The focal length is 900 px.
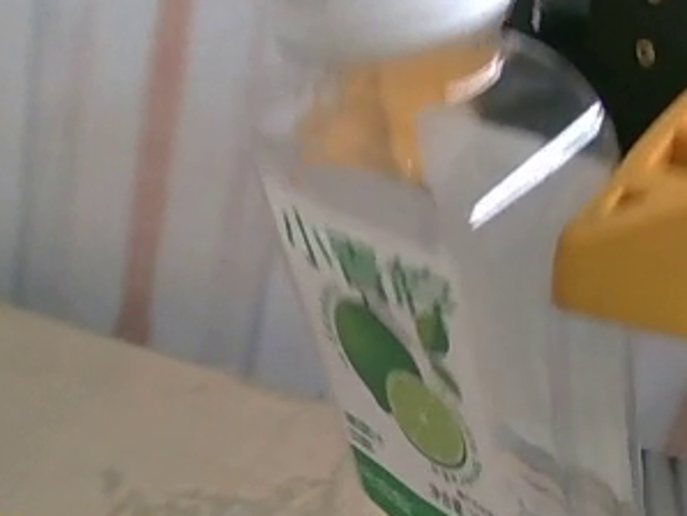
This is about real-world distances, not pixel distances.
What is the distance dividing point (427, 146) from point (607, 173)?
1.38 inches

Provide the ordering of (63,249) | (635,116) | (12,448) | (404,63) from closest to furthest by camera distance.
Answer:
1. (404,63)
2. (635,116)
3. (12,448)
4. (63,249)

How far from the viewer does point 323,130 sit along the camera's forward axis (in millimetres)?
147

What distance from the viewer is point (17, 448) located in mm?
665

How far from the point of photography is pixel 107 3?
75.9cm

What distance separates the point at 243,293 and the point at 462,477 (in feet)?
2.207

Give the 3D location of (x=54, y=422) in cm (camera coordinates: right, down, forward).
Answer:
(-21.6, 12.3, 69.8)

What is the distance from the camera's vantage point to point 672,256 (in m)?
0.145

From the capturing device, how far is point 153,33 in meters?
0.760

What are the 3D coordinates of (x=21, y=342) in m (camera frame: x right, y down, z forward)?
(-0.269, 0.070, 0.778)

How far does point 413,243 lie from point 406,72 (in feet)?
0.089

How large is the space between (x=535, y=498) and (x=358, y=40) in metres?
0.097

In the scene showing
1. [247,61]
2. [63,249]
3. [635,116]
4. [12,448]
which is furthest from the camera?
[63,249]

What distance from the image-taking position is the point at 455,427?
0.169 metres

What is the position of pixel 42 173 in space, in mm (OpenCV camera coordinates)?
(-273, -78, 838)

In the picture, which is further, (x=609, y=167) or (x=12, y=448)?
(x=12, y=448)

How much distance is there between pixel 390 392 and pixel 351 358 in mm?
11

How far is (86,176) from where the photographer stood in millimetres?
828

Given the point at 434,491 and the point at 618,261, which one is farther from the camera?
the point at 434,491

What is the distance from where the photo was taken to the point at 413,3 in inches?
5.05

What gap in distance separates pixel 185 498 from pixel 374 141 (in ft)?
1.830

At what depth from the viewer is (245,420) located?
29.26 inches
